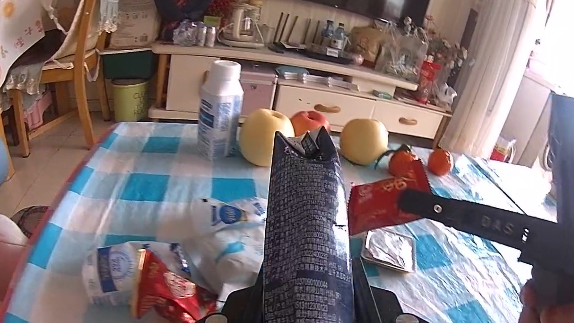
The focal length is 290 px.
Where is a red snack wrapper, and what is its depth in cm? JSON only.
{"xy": [373, 203], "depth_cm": 25.1}
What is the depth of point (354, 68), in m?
1.462
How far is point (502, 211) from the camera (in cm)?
12.6
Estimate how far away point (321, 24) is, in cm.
152.1
